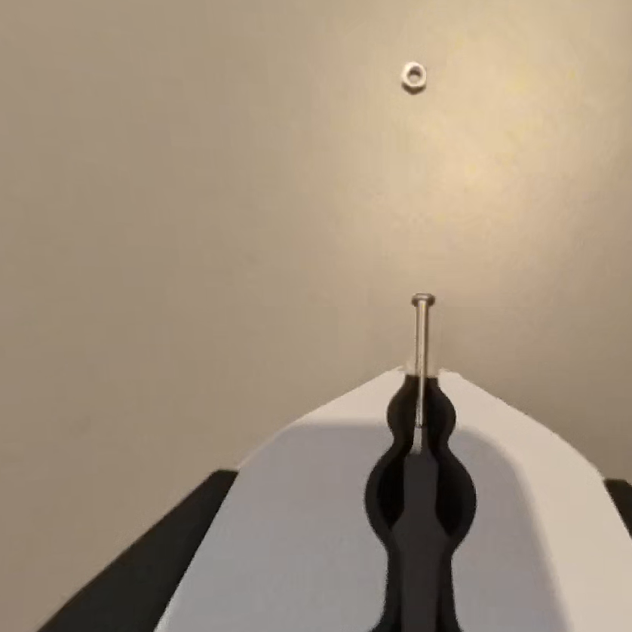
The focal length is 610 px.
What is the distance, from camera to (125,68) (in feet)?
0.515

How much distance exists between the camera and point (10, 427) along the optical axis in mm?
160

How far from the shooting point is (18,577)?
159mm

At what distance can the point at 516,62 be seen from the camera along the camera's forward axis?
0.141m

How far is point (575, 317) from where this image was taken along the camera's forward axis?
137mm

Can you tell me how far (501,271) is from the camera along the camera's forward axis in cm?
14.0

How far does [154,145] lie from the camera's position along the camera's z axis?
15.5 centimetres
